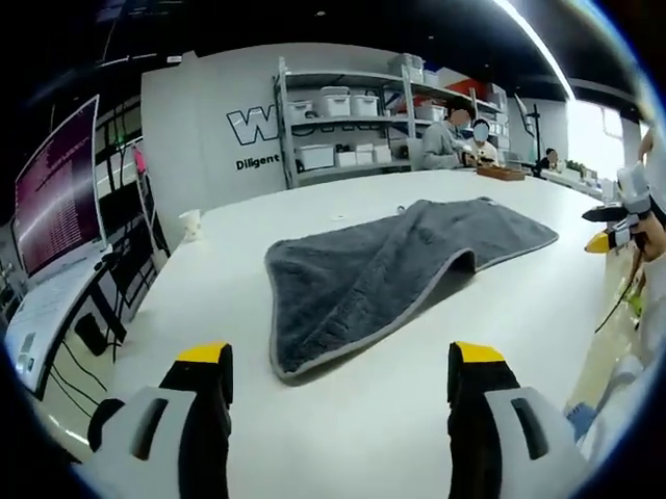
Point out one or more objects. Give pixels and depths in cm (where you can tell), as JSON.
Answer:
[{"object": "monitor", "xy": [57, 187]}, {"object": "white table", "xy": [208, 301], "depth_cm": 29.3}, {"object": "grey towel", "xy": [385, 272], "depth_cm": 30.4}, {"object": "wooden tray", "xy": [503, 174], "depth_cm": 100.8}, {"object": "paper cup", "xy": [190, 224], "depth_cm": 53.2}]

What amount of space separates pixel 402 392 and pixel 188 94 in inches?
117.65

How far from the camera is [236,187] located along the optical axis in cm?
239.5

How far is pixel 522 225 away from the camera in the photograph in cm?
40.4

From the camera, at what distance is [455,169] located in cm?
138.4

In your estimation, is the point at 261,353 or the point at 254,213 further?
the point at 254,213

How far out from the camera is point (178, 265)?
1.387 feet

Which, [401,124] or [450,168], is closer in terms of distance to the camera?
[450,168]

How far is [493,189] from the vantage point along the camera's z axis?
780 millimetres

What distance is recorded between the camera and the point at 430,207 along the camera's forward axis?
54.5 cm

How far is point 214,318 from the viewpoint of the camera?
0.847 ft

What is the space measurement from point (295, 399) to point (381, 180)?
41.88 inches

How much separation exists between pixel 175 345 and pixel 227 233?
42.0cm

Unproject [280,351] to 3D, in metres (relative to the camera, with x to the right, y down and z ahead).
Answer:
(-0.055, 0.100, 0.194)

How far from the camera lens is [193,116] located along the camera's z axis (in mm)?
1766

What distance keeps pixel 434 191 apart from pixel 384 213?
1.080ft

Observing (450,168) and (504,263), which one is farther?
(450,168)

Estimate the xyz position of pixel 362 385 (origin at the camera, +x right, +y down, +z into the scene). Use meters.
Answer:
(0.022, 0.118, 0.165)
